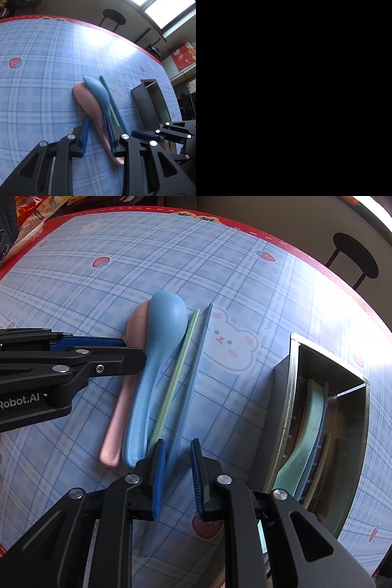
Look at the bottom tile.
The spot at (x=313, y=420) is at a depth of 12.0 cm.
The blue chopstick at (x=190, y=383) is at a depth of 14.1 cm.
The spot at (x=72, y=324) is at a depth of 14.9 cm.
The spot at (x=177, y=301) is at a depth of 13.6 cm.
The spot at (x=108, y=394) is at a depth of 13.5 cm.
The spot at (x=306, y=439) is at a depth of 11.5 cm.
